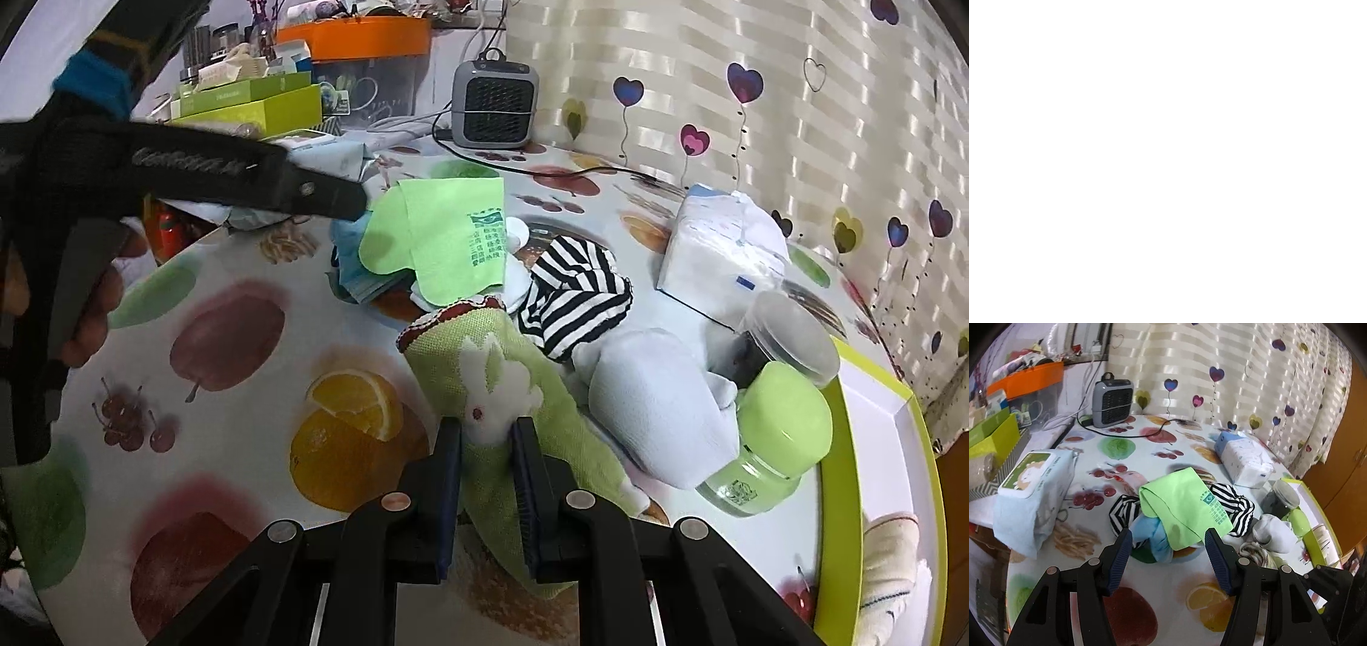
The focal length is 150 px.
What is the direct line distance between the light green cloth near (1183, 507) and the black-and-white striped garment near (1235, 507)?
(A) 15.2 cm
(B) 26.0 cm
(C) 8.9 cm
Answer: C
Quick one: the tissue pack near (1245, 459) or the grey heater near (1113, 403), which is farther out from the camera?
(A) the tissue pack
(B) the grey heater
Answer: B
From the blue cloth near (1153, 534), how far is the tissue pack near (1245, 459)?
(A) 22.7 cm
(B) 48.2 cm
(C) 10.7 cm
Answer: A
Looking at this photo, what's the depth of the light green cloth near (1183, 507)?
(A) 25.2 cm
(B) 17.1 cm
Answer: B
